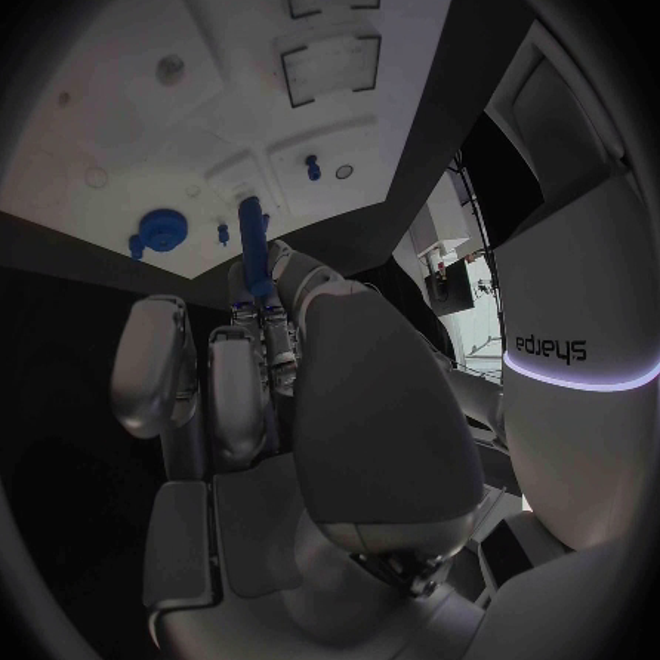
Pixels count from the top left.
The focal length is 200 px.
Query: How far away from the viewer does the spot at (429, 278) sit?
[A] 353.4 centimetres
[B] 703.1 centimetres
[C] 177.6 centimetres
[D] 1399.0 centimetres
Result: C
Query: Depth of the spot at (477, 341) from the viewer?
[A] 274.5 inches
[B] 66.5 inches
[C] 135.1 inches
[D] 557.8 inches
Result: C
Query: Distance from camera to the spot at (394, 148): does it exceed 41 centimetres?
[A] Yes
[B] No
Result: B
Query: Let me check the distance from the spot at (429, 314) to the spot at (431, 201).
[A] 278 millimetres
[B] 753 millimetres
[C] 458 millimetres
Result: B
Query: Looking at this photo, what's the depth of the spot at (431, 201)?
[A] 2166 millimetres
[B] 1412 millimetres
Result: B
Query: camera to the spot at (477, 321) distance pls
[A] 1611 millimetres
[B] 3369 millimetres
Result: B
